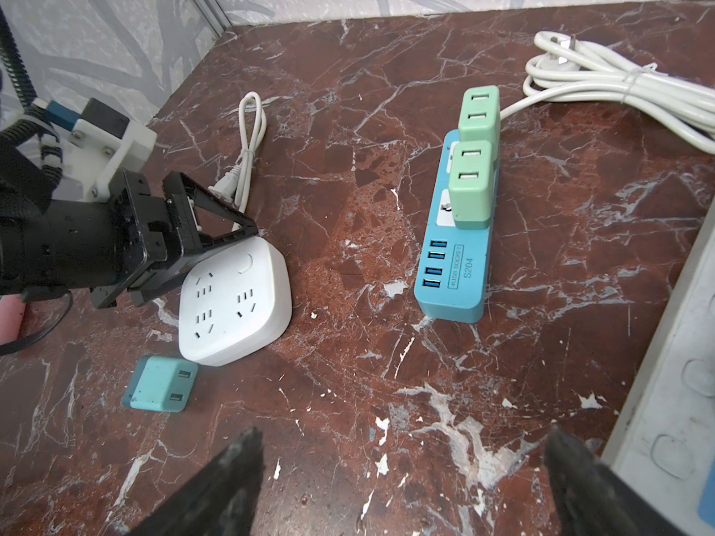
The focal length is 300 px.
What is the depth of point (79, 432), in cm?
29.3
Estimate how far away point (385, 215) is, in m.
0.30
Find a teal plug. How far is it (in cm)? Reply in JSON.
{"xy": [161, 384], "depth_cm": 25.5}
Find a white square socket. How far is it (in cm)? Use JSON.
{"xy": [235, 302], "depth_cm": 26.7}
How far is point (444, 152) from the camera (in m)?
0.27
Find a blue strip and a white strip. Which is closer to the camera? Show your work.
Blue strip: at (456, 259), depth ≈ 22.5 cm
White strip: at (707, 325), depth ≈ 16.8 cm
Compare the depths: 16.8 < 22.5
Closer: white strip
